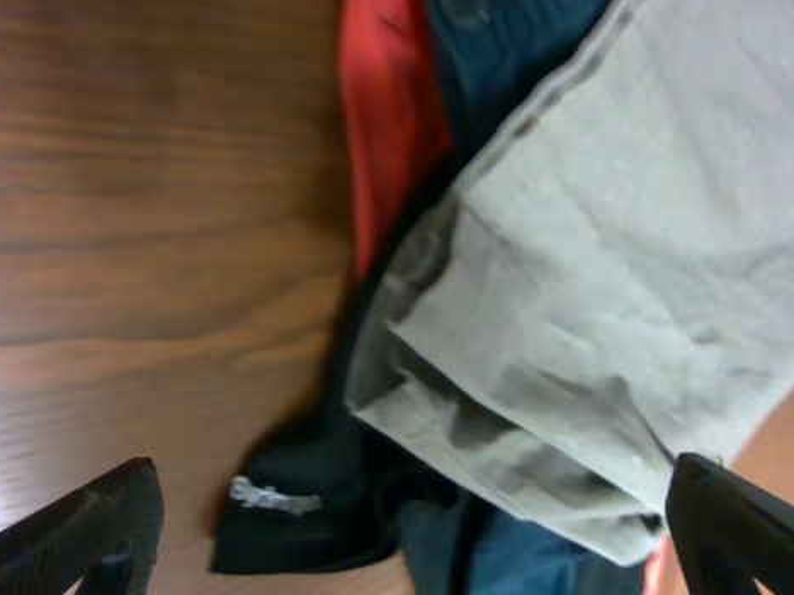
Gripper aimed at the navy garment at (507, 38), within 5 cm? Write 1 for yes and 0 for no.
0
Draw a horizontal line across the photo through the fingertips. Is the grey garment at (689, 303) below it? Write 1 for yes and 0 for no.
0
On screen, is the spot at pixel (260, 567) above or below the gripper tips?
below
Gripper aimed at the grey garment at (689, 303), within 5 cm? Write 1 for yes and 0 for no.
0
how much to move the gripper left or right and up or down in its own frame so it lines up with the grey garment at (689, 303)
right: 12.1 cm; down: 2.9 cm
